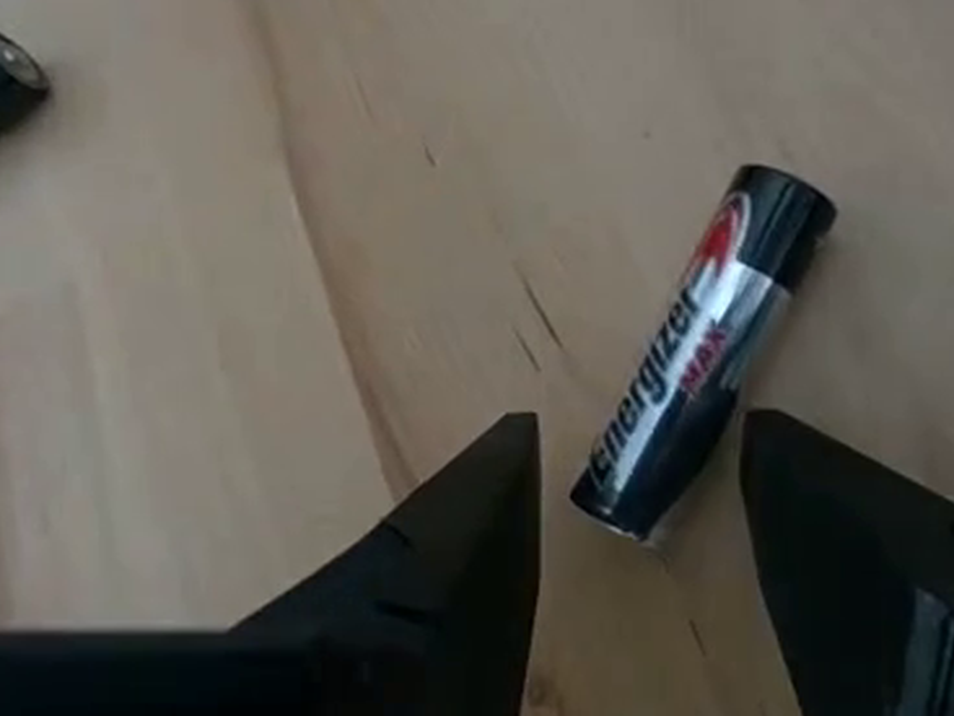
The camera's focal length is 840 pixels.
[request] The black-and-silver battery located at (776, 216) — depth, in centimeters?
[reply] About 10.6 centimeters.
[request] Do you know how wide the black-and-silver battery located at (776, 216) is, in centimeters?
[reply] About 1.2 centimeters.
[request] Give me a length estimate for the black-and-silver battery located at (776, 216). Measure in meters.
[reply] About 0.050 meters.
